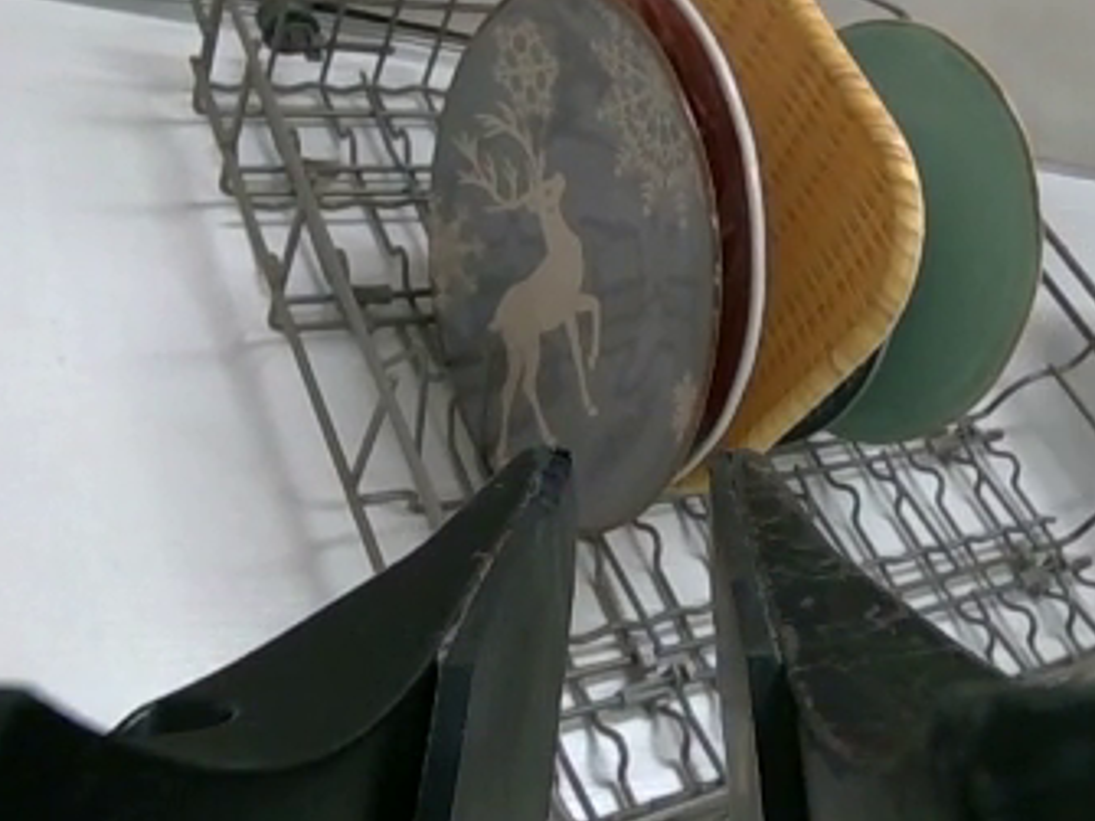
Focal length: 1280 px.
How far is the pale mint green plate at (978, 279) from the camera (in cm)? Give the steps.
Real size: about 17.1 cm
Opposite edges: (932, 428), (945, 36)
Size in pixels = sqrt((945 - 932)^2 + (428 - 36)^2) = 392 px
Depth = focal length * real size / size in pixels = 1280 * 17.1 / 392 = 55.8 cm
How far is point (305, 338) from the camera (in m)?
0.551
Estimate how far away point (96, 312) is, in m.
0.515
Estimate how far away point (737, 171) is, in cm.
42.0
